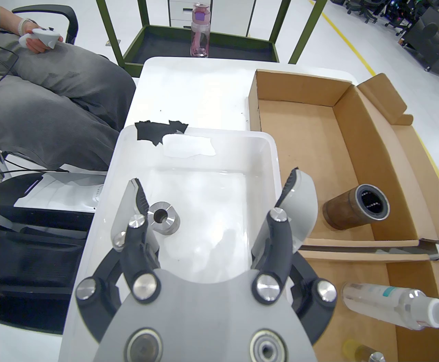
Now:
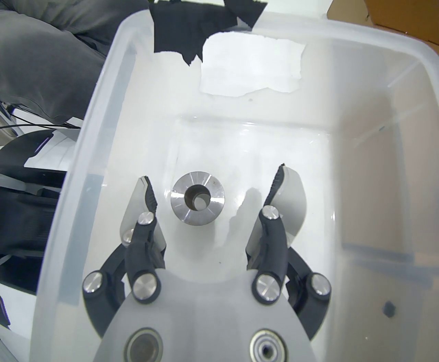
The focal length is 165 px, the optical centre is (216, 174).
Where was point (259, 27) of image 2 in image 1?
[187, 133]
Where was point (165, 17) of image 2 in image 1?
[143, 128]
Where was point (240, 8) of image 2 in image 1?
[177, 126]
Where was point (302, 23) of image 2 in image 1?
[205, 130]
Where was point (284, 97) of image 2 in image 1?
[211, 157]
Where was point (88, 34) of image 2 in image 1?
[82, 99]
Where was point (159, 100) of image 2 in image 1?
[140, 160]
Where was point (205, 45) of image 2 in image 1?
[163, 138]
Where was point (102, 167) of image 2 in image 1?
[111, 201]
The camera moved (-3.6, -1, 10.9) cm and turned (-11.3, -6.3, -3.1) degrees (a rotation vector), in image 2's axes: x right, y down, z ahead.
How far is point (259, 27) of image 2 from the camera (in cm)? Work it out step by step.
Match in image 1: (187, 133)
Lens distortion: too large to triangulate
Depth by eye ≈ 9.3 cm
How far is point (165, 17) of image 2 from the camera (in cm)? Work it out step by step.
Match in image 1: (143, 128)
Lens distortion: too large to triangulate
Depth by eye ≈ 9.4 cm
